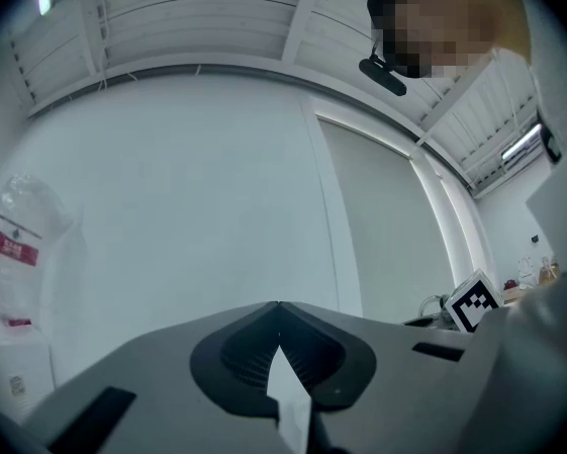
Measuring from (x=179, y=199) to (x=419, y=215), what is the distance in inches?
67.18

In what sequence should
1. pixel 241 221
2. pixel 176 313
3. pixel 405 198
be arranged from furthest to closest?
pixel 405 198, pixel 241 221, pixel 176 313

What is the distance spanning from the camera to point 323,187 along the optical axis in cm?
60.5

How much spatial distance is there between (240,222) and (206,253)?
130mm

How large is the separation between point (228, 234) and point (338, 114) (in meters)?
1.494

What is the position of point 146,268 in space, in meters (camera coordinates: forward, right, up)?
(0.319, -0.369, -0.111)

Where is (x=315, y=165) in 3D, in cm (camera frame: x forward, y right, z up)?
(65.2, 14.6, 27.9)

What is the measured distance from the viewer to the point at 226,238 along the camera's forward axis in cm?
41.7

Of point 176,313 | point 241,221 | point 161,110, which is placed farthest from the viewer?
point 161,110

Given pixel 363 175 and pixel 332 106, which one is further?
pixel 332 106

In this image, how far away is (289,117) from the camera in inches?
30.88

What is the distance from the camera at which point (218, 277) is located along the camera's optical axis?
37.0cm

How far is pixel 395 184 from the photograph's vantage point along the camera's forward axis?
3.803 ft

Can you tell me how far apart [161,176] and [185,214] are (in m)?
0.195

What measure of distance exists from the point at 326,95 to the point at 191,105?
1.238 meters

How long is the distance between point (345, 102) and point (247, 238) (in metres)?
1.698

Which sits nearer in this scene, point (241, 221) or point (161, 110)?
point (241, 221)

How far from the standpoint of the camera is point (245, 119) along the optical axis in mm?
672

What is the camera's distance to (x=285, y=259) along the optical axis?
440mm

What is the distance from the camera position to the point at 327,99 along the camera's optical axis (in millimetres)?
1137

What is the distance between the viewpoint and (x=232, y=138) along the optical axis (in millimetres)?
592

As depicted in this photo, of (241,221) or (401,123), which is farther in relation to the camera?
(401,123)

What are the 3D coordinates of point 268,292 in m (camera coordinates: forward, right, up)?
(0.388, -0.041, -0.177)
